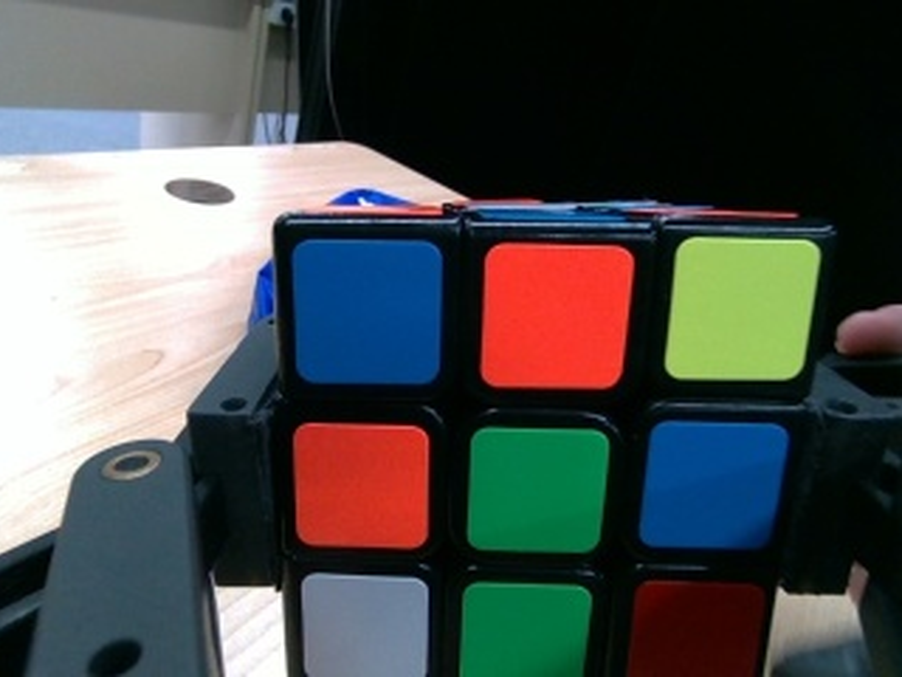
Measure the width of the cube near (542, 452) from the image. roughly 0.7 in
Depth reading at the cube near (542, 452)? Depth: 2.9 in.
